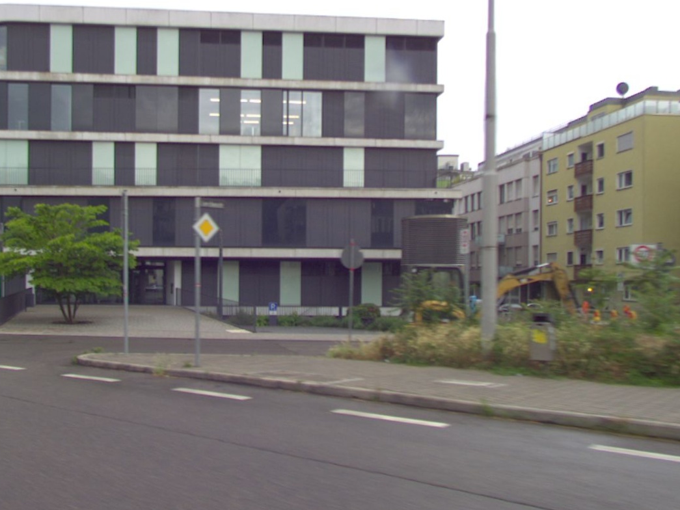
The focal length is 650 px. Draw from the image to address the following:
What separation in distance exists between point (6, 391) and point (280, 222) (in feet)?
98.9

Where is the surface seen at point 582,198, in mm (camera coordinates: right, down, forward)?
(19413, -4401, 56929)

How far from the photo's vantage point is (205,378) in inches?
442

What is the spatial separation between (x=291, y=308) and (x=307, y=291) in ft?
4.82

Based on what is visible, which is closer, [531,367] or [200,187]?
[531,367]

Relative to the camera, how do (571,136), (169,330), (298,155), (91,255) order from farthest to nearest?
(571,136) > (298,155) > (169,330) > (91,255)

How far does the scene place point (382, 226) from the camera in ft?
134

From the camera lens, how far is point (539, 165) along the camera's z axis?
6431 cm

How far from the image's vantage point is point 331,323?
35.7 m

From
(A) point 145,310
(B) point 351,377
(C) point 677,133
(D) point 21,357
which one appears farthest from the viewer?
(C) point 677,133

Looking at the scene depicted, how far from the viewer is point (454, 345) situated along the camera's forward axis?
1451 cm

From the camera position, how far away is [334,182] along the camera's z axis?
43140 millimetres

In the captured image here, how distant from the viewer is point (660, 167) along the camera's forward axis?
167 feet

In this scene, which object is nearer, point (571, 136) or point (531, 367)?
point (531, 367)

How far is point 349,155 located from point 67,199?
18291mm

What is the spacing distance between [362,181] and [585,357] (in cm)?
3166

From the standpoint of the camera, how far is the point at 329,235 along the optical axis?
40.5m

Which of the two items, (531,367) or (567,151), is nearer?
(531,367)

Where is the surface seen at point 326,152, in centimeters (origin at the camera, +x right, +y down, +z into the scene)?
(-102, -649, 4306)

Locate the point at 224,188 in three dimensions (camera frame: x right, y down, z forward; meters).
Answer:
(-7.54, -4.17, 41.55)

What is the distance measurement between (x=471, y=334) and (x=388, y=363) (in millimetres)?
1952

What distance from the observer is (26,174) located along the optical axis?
127 feet

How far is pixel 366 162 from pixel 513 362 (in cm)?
3151
